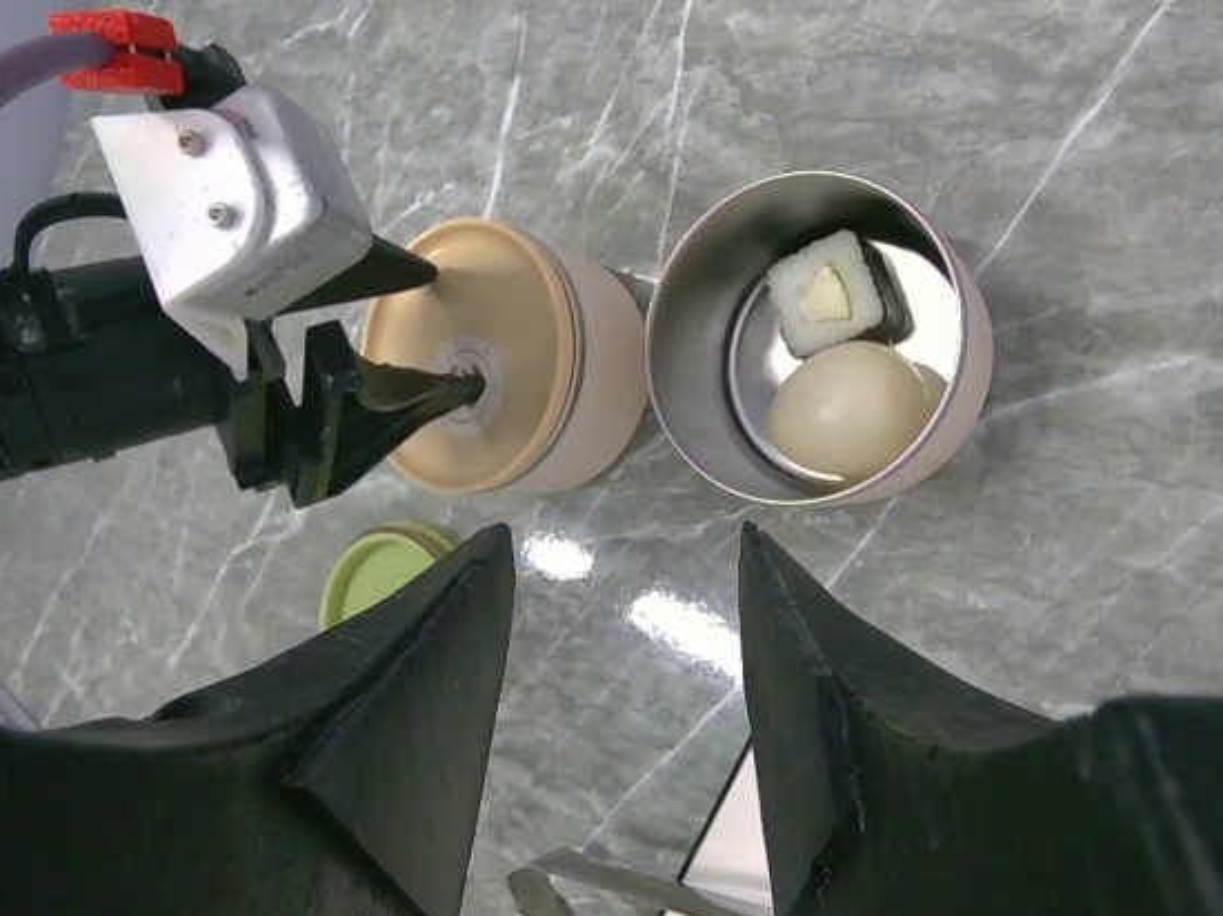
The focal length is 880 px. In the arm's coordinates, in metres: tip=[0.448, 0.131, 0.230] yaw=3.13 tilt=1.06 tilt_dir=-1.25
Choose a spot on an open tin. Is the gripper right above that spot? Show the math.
Open tin: pixel (699, 376)
Going straight down, the gripper lands at: (935, 534)
Gap right in the image ≈ -0.083 m
Gap up in the image ≈ 0.063 m
Image right, in the arm's axes = (cos(yaw), sin(yaw)) = (cos(3.13), sin(3.13)) = (-1.000, 0.012)
Image up, in the arm's axes = (-sin(yaw), cos(yaw)) = (-0.012, -1.000)
Move = gap right * image right + gap up * image up = -0.083 * (-1.000, 0.012) + 0.063 * (-0.012, -1.000) = (0.082, -0.064) m
Goal = tip + move = (0.448, 0.131) + (0.082, -0.064) = (0.530, 0.067) m
Distance to move = sqrt(0.082^2 + (-0.064)^2) = 0.104 m
Lined up (within 0.02 m)? 0.104 >= 0.02, so no
